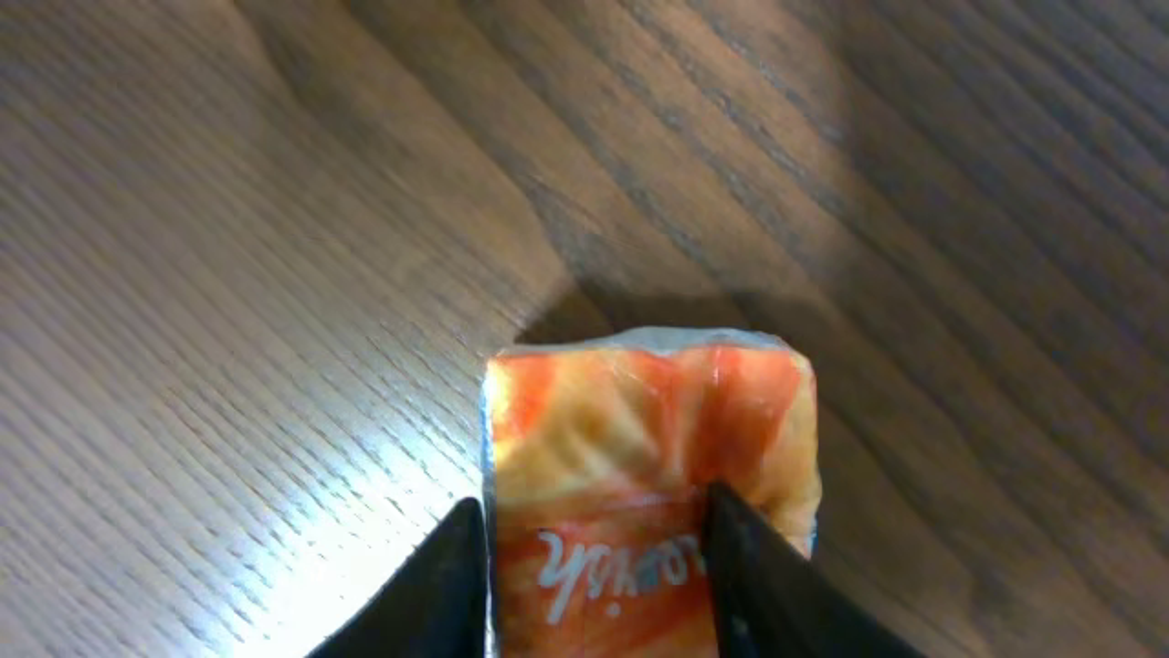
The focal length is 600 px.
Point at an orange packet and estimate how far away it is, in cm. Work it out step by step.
Location: (640, 413)
Edge pixels: (488, 499), (818, 486)
Apparent size = √((818 − 488)² + (499 − 486)²) = 330 px
Physical size ≈ 5.0 cm
Distance = focal length × physical size / apparent size = 600 × 5.0 / 330 = 9.1 cm
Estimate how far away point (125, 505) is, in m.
0.122
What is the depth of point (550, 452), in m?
0.083
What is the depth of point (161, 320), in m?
0.122
